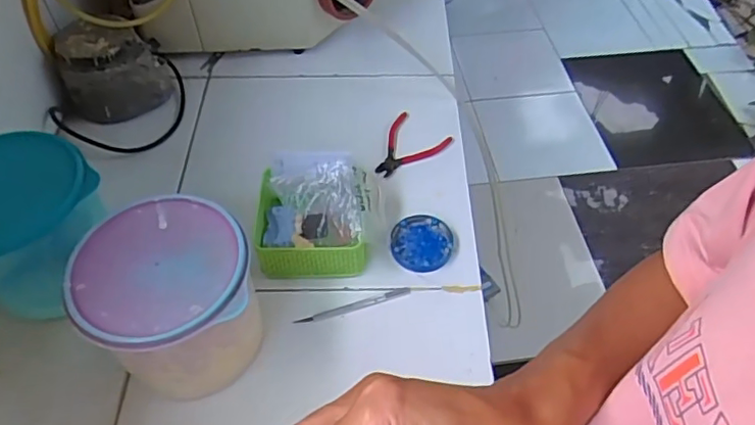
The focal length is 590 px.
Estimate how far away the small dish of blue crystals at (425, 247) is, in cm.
74.2
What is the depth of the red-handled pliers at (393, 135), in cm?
84.8
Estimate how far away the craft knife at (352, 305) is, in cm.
69.3
